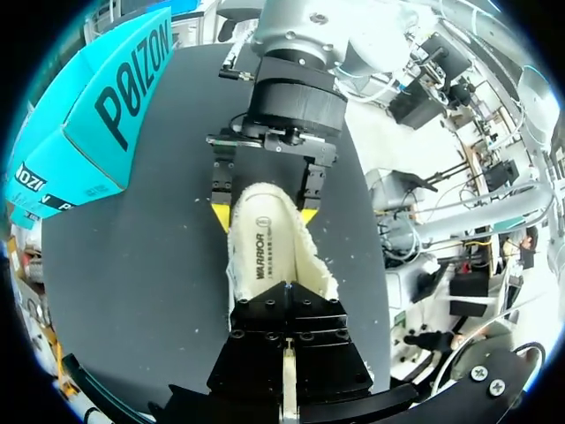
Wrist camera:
By my estimate, pixel (244, 320) is 7.5 centimetres from the camera.
By my estimate, pixel (254, 107) is 10.7 centimetres from the camera.
By my estimate, pixel (315, 336) is 6.7 centimetres from the camera.
By my estimate, pixel (229, 174) is 17.6 centimetres from the camera.
By my estimate, pixel (157, 87) is 23.0 centimetres from the camera.
By my estimate, pixel (441, 160) is 187.8 centimetres from the camera.
